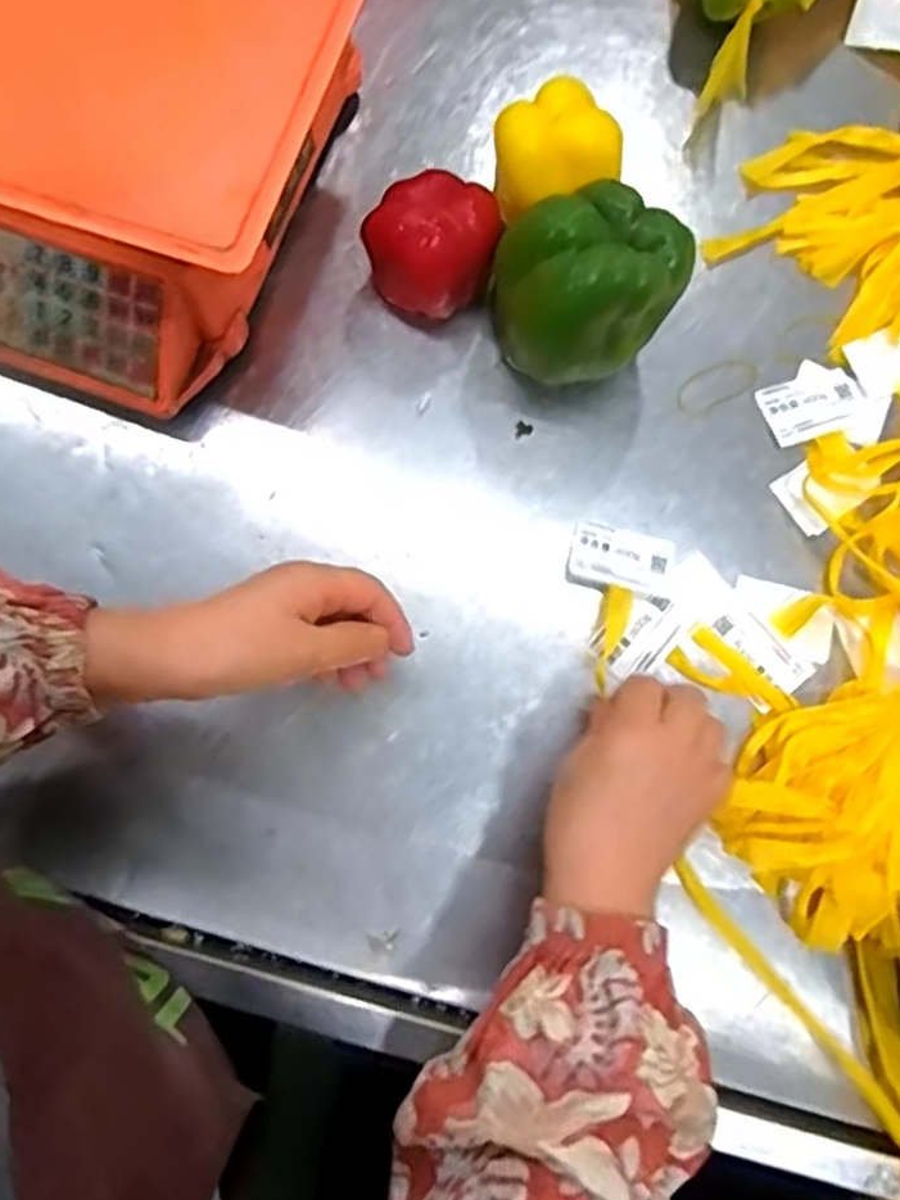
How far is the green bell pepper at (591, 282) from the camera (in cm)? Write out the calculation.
Edges: (489, 280), (691, 280)
Physical span ≈ 11.7 cm
Span in pixels = 691 − 489 = 202 px
Focal length ≈ 850 px
Depth = focal length × physical span ÷ span in pixels = 850 × 11.7 ÷ 202 = 49.2 cm
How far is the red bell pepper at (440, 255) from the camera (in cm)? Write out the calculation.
Edges: (432, 168), (432, 325)
Physical span ≈ 9.6 cm
Span in pixels = 325 − 168 = 157 px
Depth = focal length × physical span ÷ span in pixels = 850 × 9.6 ÷ 157 = 52.0 cm
